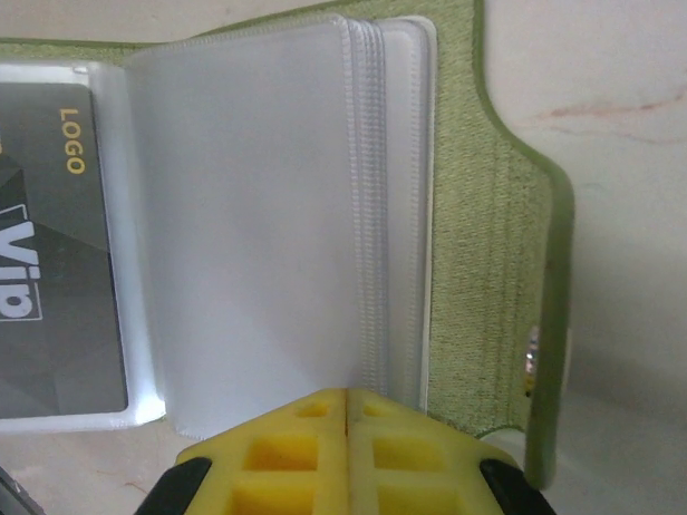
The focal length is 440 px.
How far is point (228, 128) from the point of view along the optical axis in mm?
90

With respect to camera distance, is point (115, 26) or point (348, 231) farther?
point (115, 26)

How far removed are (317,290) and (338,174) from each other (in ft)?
0.081

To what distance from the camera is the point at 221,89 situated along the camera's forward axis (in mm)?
88

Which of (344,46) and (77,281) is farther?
(77,281)

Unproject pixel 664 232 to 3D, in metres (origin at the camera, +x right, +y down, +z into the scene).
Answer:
(0.048, -0.004, 0.065)

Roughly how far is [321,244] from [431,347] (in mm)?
30

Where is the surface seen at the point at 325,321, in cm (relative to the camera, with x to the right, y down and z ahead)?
(-0.4, 1.4, 9.3)

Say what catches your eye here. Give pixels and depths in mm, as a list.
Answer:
- black VIP credit card (41, 288): 109 mm

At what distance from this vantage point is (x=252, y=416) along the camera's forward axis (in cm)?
11.0

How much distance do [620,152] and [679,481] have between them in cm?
5.4

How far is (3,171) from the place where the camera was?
0.334ft

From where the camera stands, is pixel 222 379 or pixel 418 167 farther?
pixel 222 379

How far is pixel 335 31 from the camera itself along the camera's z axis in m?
0.074

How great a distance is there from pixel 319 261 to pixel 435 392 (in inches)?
1.41

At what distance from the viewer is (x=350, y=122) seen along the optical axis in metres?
0.079

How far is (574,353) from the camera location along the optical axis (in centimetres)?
7.5

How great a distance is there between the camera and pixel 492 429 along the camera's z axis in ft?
0.280
